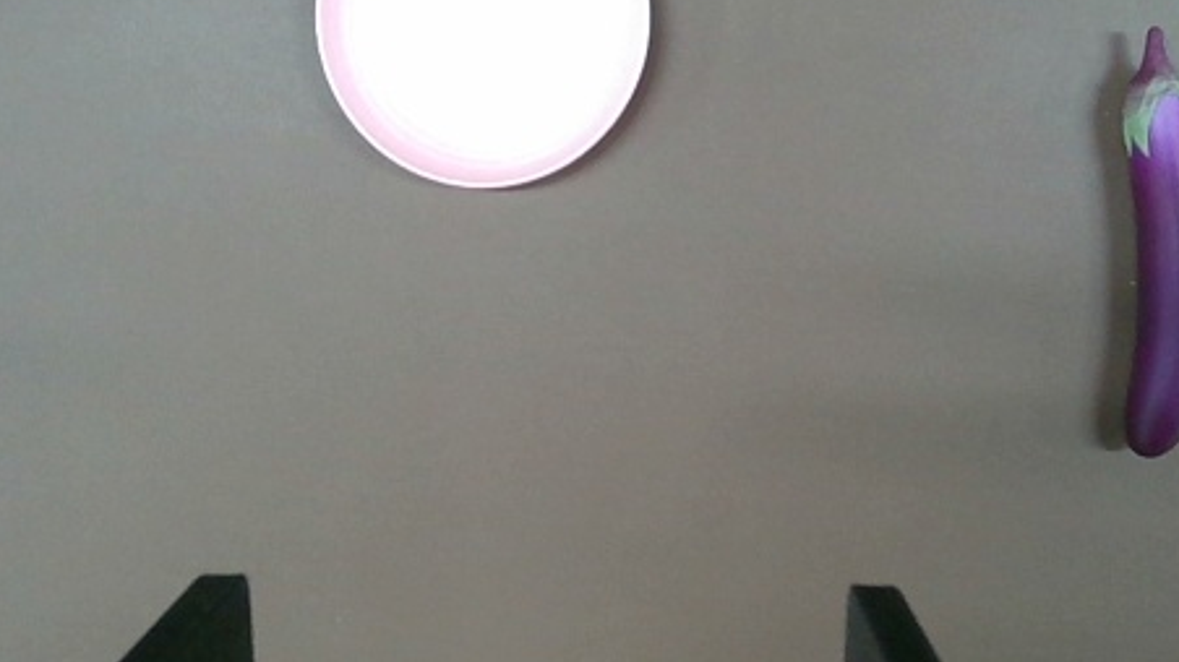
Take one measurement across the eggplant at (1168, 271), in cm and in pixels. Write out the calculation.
Physical span: about 23.2 cm
Edges: (1167, 53), (1170, 449)
Span in pixels = sqrt((1170 - 1167)^2 + (449 - 53)^2) = 396 px
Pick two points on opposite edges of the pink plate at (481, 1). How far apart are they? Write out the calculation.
Physical span: about 19.8 cm
Edges: (316, 16), (648, 16)
Span in pixels = 648 - 316 = 332 px
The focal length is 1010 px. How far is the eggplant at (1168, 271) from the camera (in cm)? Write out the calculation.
Distance = focal length * physical span / span in pixels = 1010 * 23.2 / 396 = 59.2 cm
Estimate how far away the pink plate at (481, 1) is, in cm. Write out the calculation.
Distance = focal length * physical span / span in pixels = 1010 * 19.8 / 332 = 60.2 cm
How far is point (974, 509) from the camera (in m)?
0.631
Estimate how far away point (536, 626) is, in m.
0.655
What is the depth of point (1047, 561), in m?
0.631
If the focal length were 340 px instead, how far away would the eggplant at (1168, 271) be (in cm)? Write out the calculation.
Distance = focal length * physical span / span in pixels = 340 * 23.2 / 396 = 19.9 cm
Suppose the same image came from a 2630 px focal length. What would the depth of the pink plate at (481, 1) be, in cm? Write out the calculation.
Distance = focal length * physical span / span in pixels = 2630 * 19.8 / 332 = 156.8 cm
